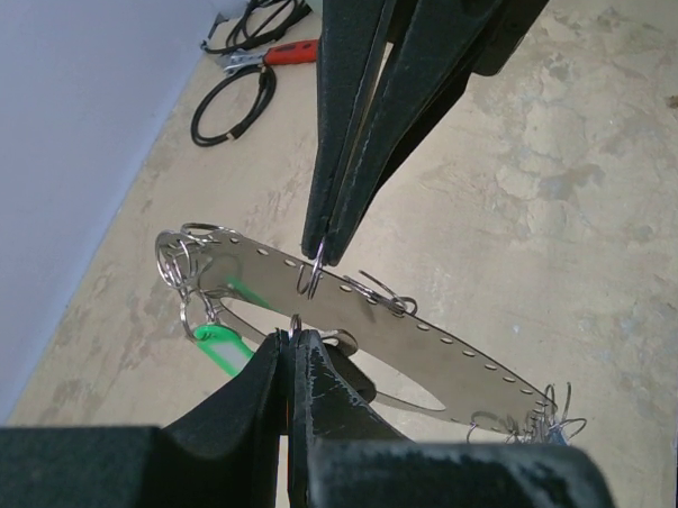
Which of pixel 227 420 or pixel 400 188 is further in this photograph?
pixel 400 188

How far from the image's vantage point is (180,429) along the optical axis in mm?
75

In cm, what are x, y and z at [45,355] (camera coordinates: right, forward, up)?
(-40.2, 64.0, -13.9)

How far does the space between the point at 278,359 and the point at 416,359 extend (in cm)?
10.2

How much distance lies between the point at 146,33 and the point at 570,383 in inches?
32.51

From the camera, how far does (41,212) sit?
0.674 m

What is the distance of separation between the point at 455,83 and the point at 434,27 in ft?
0.167

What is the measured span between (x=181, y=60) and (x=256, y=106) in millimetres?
305

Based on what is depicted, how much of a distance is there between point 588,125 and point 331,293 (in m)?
0.325

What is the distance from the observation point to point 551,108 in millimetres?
432

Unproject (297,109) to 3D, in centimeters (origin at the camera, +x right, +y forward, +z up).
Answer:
(-5.4, 62.4, 18.6)

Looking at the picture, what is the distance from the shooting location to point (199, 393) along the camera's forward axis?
46.8cm

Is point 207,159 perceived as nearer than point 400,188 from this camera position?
No

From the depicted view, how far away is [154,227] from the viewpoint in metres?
0.658

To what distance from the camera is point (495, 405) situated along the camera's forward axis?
0.222 metres

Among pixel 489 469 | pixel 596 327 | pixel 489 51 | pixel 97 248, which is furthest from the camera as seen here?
pixel 97 248

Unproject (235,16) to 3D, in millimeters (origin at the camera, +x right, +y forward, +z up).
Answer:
(-195, 900, 446)

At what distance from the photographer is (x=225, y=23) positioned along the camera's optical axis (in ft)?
2.904

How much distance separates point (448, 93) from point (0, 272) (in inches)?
27.23

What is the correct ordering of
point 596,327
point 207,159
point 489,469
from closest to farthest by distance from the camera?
1. point 489,469
2. point 596,327
3. point 207,159

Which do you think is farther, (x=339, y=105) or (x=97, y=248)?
(x=97, y=248)

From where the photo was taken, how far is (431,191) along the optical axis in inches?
17.76

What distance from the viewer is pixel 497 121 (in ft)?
1.488
